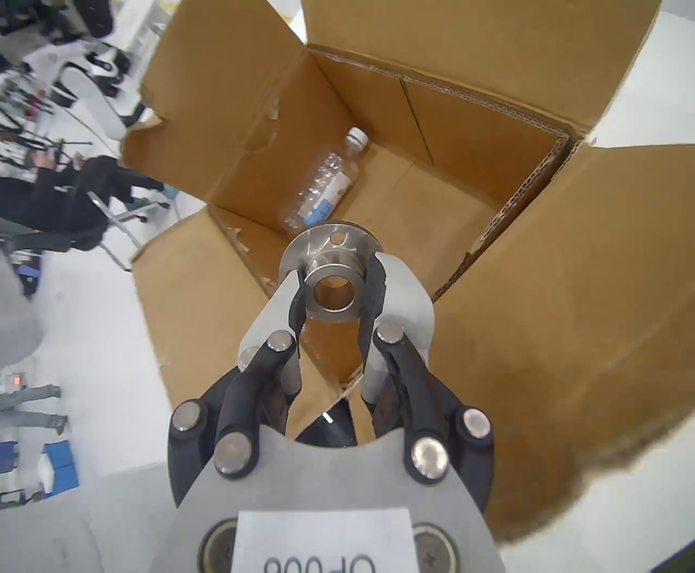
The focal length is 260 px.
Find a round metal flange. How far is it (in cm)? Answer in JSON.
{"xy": [332, 253], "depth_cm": 12.4}
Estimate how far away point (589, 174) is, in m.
0.123
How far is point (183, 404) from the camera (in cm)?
7.1
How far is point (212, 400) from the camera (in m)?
0.075
